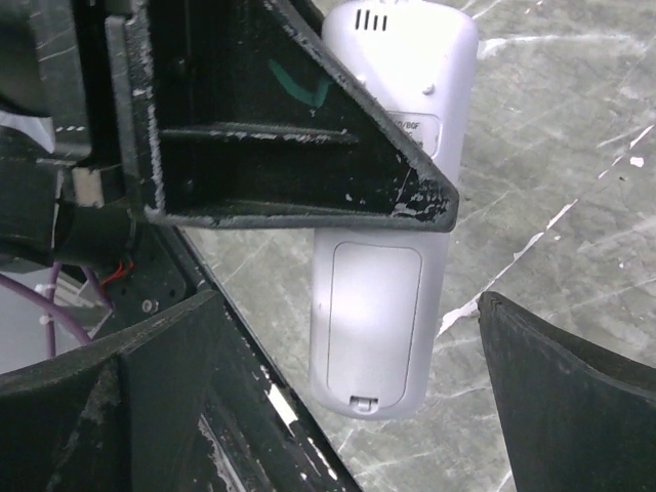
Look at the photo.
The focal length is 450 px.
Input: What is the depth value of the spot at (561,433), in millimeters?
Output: 81 mm
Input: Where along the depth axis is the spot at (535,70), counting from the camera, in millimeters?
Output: 273 mm
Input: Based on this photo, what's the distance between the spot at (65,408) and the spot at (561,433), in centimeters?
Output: 8.8 cm
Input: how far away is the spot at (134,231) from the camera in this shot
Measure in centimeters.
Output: 39.3 cm
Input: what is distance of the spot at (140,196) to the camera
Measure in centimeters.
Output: 11.4 cm
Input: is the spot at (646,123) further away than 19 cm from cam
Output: Yes
